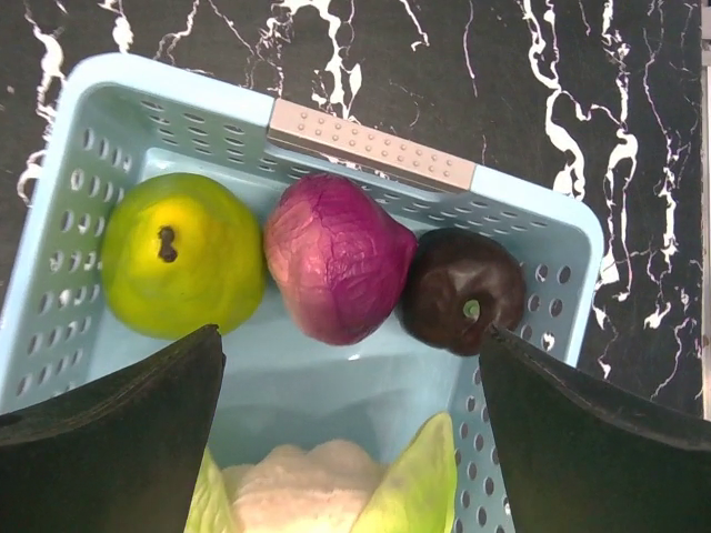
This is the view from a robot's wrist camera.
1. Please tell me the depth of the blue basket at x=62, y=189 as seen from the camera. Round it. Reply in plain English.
Depth: 16 cm.
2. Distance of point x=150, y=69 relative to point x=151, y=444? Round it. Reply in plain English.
About 12 cm, straight-line.
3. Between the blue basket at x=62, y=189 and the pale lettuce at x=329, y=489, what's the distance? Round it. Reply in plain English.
It comes to 14 cm.
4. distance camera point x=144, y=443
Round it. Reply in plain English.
The depth is 9 cm.
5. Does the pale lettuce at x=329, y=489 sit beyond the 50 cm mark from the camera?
no
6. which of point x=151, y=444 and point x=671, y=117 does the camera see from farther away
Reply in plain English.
My answer is point x=671, y=117.
